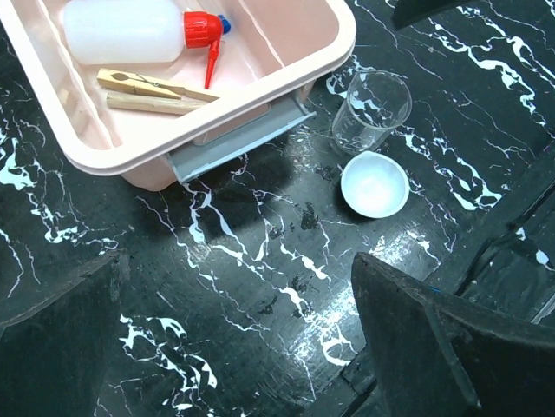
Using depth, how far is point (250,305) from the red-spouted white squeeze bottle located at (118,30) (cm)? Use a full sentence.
The estimated distance from the red-spouted white squeeze bottle located at (118,30) to point (250,305) is 29.0 cm.
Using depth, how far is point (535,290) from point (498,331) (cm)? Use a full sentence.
The estimated distance from point (498,331) to point (535,290) is 37.9 cm.
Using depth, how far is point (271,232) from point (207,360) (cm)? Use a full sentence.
The estimated distance from point (207,360) to point (271,232) is 13.3 cm.
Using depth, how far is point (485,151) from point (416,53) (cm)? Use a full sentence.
The estimated distance from point (416,53) to point (485,151) is 13.2 cm.
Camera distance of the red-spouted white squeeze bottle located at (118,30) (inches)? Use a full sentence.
The red-spouted white squeeze bottle located at (118,30) has a depth from the camera of 13.7 in.
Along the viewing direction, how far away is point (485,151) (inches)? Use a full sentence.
The depth of point (485,151) is 16.3 in.
